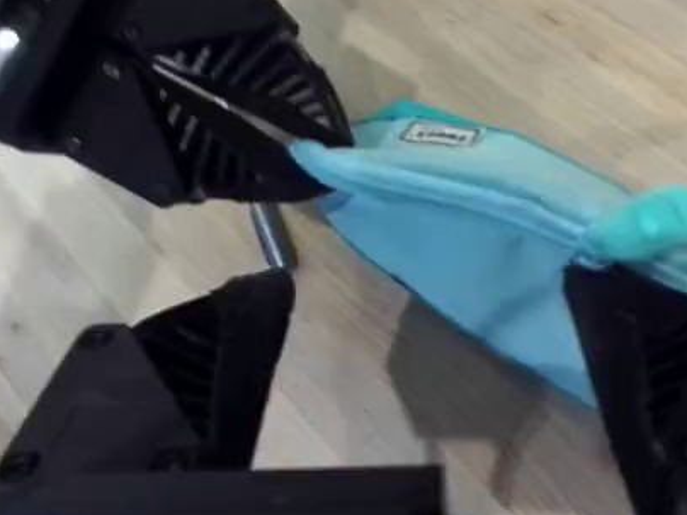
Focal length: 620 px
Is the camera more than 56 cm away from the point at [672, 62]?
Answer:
No.
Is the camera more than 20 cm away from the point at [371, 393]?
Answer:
Yes.
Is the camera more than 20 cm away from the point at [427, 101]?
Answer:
Yes.
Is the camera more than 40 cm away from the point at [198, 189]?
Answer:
No.
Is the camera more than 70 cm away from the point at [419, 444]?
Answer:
No.
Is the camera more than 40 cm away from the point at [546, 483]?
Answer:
No.
